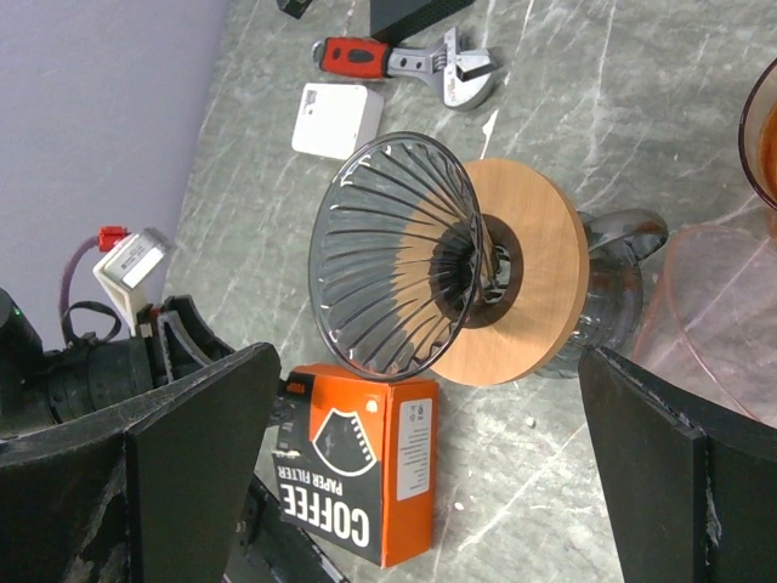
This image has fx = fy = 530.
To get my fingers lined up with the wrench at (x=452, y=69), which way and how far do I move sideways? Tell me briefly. About 7 millimetres right, I think.
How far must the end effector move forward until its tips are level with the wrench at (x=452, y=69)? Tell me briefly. 326 millimetres.
